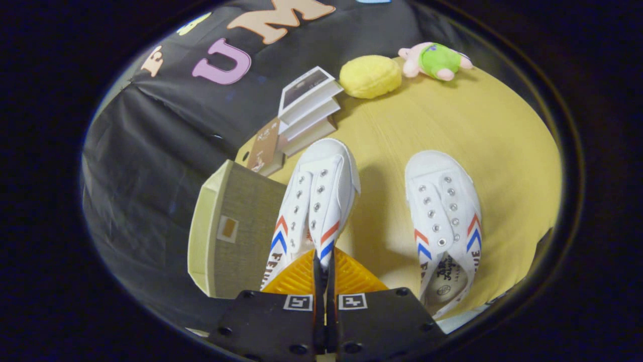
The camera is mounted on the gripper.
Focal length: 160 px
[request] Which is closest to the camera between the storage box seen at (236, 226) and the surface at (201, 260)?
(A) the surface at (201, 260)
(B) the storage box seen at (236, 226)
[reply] (B) the storage box seen at (236, 226)
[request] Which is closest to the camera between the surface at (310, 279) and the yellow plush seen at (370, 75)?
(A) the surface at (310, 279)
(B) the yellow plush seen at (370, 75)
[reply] (A) the surface at (310, 279)
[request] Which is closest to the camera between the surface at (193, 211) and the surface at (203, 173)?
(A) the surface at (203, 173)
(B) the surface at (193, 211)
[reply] (B) the surface at (193, 211)
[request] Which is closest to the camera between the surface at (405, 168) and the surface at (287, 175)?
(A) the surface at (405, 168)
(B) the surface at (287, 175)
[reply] (A) the surface at (405, 168)
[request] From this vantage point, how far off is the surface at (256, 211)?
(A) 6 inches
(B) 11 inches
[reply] (B) 11 inches
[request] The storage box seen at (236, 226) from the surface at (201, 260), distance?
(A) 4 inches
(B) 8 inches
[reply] (B) 8 inches
